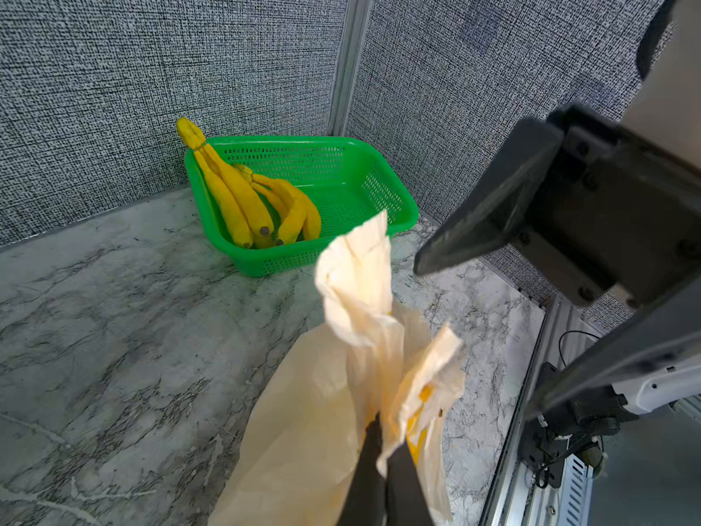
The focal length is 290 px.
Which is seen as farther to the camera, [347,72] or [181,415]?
[347,72]

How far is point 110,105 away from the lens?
46.7cm

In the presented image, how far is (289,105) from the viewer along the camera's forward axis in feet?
2.296

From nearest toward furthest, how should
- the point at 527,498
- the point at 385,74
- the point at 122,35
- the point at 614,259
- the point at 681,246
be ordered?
the point at 681,246, the point at 614,259, the point at 527,498, the point at 122,35, the point at 385,74

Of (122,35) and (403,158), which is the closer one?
(122,35)

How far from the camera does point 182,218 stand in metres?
0.533

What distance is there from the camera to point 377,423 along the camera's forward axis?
0.272ft

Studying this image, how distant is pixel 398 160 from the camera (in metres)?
0.773

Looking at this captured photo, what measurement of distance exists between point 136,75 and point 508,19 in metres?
0.614

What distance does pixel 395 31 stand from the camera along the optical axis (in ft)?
2.094

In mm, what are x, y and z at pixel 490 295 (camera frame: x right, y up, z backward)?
(307, -66, -612)

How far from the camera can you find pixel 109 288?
1.424 feet

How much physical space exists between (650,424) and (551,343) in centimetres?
22.6

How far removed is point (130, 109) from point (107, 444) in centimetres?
43.2

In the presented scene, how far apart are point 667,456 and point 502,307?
0.375 m

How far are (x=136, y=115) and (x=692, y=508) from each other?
1.090 m

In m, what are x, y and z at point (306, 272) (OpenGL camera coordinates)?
(-0.075, -0.017, -0.527)

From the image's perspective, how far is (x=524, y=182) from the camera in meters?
0.123

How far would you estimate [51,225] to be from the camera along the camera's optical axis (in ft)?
1.607

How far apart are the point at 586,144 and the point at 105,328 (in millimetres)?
511

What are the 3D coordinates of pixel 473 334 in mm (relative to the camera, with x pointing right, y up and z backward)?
(237, -129, -538)

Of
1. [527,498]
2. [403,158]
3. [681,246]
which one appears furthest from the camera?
[403,158]
